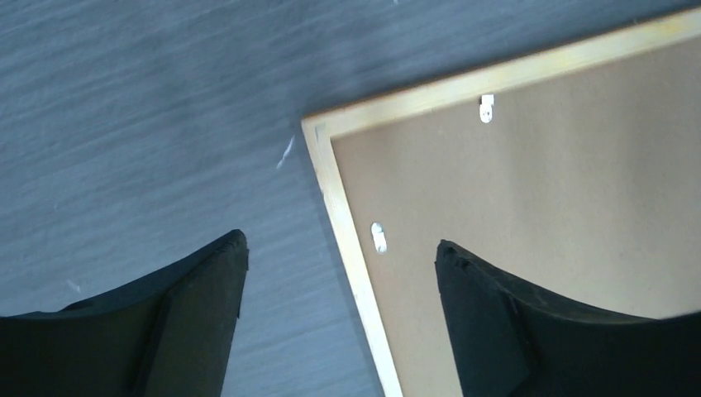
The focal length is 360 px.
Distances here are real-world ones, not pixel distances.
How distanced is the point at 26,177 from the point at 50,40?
9.0 cm

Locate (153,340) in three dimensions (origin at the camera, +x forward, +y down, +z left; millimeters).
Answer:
(75, 30, 42)

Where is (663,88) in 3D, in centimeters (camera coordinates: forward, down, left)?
(23.1, -7.2, -20.5)

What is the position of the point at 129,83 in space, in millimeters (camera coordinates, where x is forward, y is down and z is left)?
(210, -69, 131)

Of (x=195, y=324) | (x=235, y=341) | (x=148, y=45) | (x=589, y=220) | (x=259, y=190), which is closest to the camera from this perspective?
(x=195, y=324)

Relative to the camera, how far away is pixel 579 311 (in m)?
0.074

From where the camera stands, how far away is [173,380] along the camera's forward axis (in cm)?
8.3

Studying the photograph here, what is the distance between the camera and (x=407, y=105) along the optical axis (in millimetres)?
219

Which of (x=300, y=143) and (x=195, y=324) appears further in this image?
(x=300, y=143)

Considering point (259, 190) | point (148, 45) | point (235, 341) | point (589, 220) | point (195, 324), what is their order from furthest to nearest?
point (235, 341), point (589, 220), point (259, 190), point (148, 45), point (195, 324)

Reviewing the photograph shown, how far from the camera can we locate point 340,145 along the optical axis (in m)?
0.226

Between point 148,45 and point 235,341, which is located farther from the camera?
point 235,341

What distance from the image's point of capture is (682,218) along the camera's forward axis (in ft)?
0.903

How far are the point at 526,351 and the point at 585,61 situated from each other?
0.216m

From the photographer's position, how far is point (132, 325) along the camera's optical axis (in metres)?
0.069

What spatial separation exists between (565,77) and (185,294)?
0.798ft

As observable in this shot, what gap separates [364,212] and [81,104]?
187 millimetres

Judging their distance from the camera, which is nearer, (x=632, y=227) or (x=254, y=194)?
(x=254, y=194)

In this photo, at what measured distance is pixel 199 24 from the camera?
0.201m

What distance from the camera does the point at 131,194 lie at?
0.776 ft

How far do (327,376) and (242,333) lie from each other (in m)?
0.087

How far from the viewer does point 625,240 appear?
0.911 ft

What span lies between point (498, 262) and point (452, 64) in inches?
5.97
